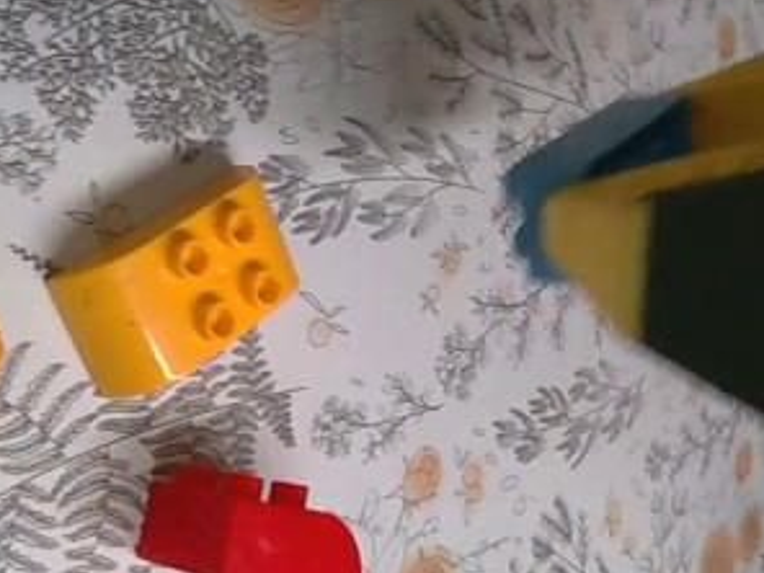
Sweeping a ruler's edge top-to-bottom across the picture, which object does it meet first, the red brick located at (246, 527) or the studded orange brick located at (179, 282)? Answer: the studded orange brick
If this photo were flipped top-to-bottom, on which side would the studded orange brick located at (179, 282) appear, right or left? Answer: left
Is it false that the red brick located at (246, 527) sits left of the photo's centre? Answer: no
